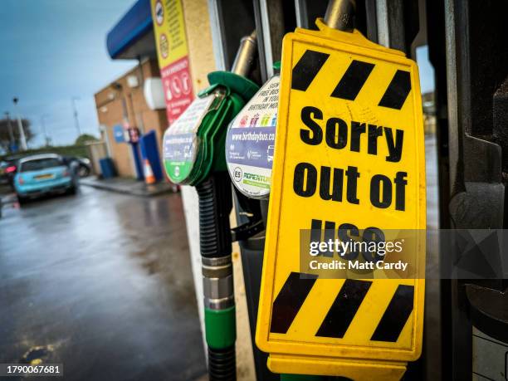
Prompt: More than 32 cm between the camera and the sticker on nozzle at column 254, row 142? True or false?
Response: true

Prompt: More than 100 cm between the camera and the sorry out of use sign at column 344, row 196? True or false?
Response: false

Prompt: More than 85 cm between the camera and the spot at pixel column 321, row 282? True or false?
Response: false

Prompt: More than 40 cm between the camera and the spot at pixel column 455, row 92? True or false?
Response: true

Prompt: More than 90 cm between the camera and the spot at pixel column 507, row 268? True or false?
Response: false

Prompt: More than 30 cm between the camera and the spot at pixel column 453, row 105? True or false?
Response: true

